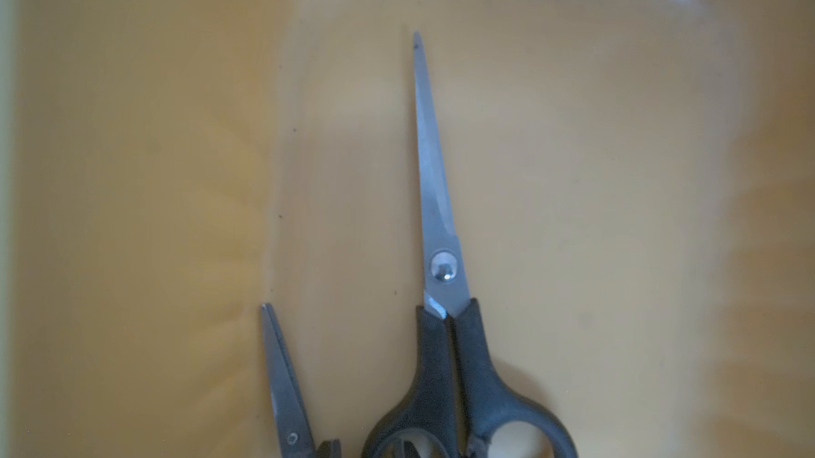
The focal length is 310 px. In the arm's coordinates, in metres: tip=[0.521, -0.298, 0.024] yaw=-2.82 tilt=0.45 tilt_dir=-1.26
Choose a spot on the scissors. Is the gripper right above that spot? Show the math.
Scissors: pixel (449, 314)
Going straight down, the gripper lands at: (372, 444)
Gap right in the image ~ 0.024 m
Gap up in the image ~ 0.037 m
Image right, in the arm's axes = (cos(yaw), sin(yaw)) = (cos(-2.82), sin(-2.82)) = (-0.949, -0.316)
Image up, in the arm's axes = (-sin(yaw), cos(yaw)) = (0.316, -0.949)
Move = gap right * image right + gap up * image up = 0.024 * (-0.949, -0.316) + 0.037 * (0.316, -0.949) = (-0.011, -0.043) m
Target = tip + move = (0.521, -0.298) + (-0.011, -0.043) = (0.510, -0.341) m
Length of the move = sqrt((-0.011)**2 + (-0.043)**2) = 0.044 m
Lined up (within 0.02 m)? 0.044 >= 0.02, so no
